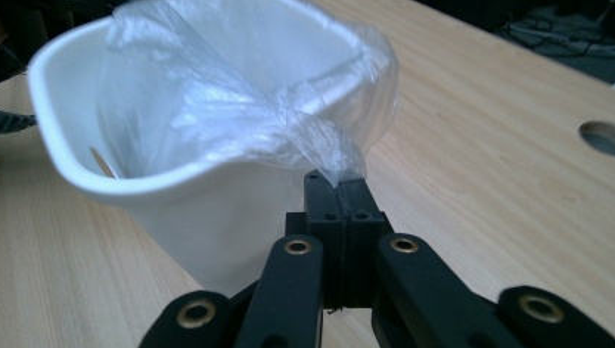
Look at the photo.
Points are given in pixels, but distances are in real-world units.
How much distance lies between the spot at (245, 227) and the spot at (412, 205), point to point? Round it. Write numbers in words.
Answer:
Eighteen centimetres.
Estimate the true distance between the spot at (603, 220) and the spot at (332, 298). Round it. Write numbers in words.
Answer:
Twenty-nine centimetres.
Measure the straight-line distance from the spot at (605, 246) to the spot at (435, 106). Round it. Write numbers in words.
Answer:
Eighteen centimetres.
For the spot at (435, 106) and the spot at (385, 11), which is farther from the camera?
Answer:
The spot at (385, 11).
Is the spot at (603, 220) less than 50 centimetres out from the lens?
Answer:
Yes.
